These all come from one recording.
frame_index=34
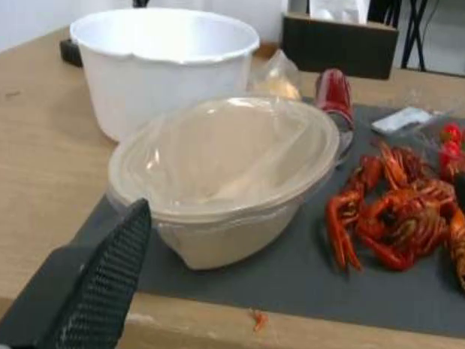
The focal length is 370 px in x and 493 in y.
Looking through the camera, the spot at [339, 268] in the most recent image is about 29.8 cm away.
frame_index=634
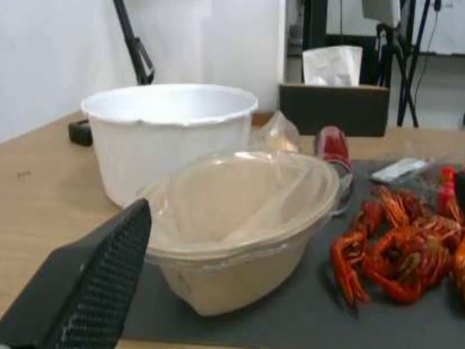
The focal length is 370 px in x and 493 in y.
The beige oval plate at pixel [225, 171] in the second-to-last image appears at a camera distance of 31.7 cm.
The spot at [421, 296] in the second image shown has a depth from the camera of 30.3 cm.
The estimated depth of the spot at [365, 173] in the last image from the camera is 55.5 cm.
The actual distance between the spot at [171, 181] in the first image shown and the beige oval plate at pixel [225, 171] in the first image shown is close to 5.6 cm.
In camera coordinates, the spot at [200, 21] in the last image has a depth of 84.7 cm.
